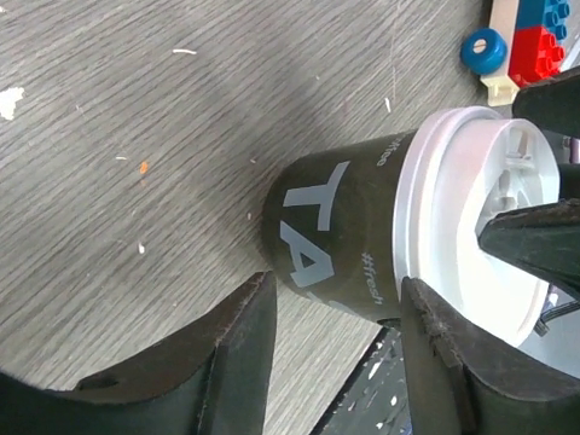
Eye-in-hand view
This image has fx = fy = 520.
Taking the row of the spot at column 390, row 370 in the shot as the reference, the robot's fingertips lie above it.
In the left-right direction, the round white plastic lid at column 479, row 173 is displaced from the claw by 4.1 cm to the right.
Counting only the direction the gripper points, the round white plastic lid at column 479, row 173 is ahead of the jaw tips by 2.6 cm.
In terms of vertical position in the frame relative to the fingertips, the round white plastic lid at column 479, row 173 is further up.
